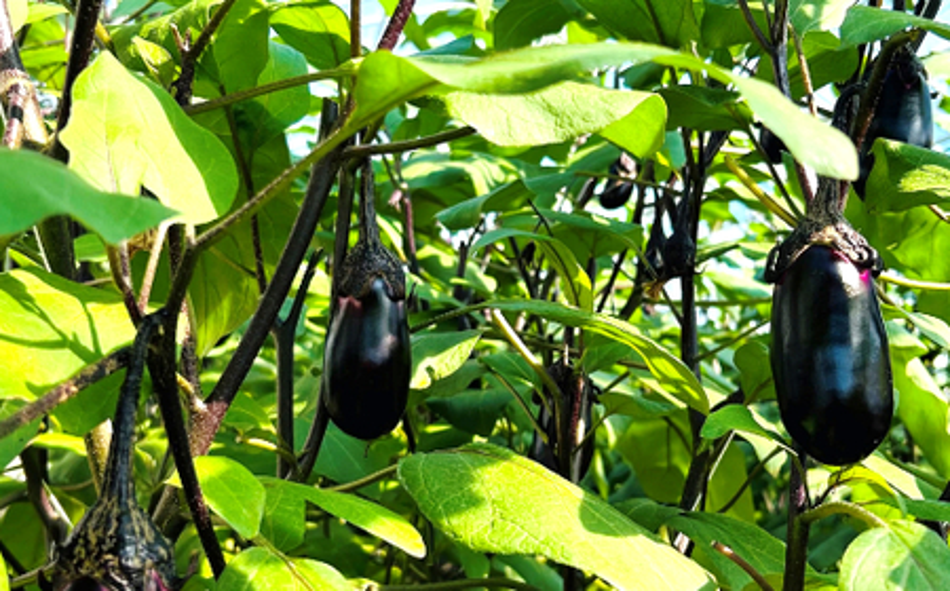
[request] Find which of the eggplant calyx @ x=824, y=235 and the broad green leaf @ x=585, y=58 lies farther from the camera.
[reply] My answer is the eggplant calyx.
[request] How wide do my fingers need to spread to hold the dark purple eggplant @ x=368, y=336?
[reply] Around 5.8 cm, I'd say.
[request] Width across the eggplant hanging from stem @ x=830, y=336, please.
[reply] Approximately 7.4 cm.
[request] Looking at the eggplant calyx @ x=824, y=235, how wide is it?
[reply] Roughly 6.3 cm.
